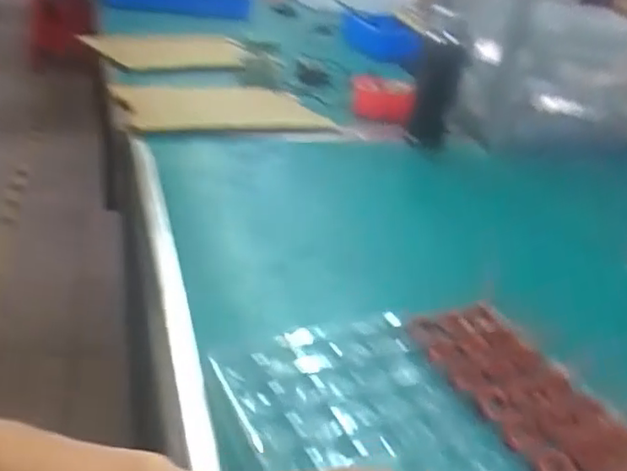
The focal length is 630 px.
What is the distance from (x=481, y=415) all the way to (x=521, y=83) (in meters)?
0.816

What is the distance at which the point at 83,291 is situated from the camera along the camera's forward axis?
161.7cm

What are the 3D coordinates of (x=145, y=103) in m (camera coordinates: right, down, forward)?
(-0.298, -0.235, 1.144)

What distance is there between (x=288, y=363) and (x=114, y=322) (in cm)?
122.7

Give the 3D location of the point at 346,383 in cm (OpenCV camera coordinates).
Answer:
(2.6, 11.6, 49.3)

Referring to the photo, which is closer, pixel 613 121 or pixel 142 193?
pixel 142 193

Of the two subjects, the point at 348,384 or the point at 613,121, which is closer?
the point at 348,384

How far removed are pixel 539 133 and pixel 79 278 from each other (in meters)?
1.143

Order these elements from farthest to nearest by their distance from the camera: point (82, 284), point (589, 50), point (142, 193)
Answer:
point (82, 284)
point (589, 50)
point (142, 193)

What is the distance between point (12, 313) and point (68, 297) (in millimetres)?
145

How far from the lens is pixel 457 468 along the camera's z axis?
431 mm

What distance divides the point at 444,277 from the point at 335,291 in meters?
0.188

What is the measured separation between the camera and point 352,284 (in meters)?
1.091

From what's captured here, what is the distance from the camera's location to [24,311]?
162.6cm

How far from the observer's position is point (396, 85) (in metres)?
1.260

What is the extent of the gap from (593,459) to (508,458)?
2.40 inches

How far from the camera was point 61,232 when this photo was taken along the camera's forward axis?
5.406ft

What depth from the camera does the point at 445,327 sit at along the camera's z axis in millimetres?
566

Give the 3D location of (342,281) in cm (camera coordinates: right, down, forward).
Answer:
(5.0, 7.9, 108.5)

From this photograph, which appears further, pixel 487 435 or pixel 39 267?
pixel 39 267

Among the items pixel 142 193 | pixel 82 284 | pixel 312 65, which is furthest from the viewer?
pixel 82 284

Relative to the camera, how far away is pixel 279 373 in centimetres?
49.4

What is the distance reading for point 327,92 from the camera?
1.290 m
